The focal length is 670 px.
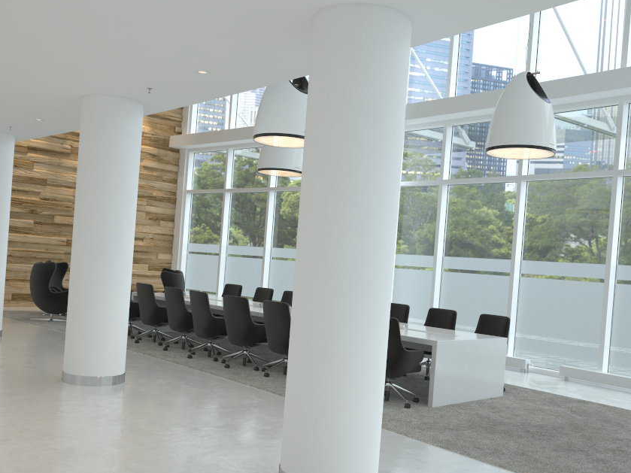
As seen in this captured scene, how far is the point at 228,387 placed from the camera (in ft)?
24.5

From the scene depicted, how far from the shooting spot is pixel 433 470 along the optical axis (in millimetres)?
4910

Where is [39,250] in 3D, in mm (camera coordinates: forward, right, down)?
(15426, -6439, 317)

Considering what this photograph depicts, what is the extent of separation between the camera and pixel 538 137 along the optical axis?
8302 millimetres

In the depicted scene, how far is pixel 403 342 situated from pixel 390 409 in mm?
1549

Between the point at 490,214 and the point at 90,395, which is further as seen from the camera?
the point at 490,214

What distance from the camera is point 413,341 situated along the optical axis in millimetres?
7438

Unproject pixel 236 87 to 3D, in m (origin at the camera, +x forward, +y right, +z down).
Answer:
(6.45, -0.76, -1.42)

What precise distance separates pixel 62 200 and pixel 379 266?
1324 centimetres

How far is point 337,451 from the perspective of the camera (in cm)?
410

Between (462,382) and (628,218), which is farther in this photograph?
(628,218)

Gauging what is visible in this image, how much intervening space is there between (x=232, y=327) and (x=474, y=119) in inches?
235

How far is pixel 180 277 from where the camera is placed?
13.1m

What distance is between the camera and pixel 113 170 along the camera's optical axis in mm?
7100

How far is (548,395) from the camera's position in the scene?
28.1 feet

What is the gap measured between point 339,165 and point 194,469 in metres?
2.28

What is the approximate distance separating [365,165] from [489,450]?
289 cm

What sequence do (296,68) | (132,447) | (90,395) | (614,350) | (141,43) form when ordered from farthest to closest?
(614,350), (90,395), (296,68), (141,43), (132,447)

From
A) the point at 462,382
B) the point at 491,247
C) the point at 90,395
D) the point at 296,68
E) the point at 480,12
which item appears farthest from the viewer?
the point at 491,247

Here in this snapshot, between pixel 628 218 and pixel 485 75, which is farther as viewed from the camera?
pixel 485 75

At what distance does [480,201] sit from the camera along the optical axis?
1192cm

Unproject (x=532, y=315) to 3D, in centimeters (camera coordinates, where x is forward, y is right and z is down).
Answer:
(1098, 357, 130)

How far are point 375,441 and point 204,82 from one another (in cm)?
375
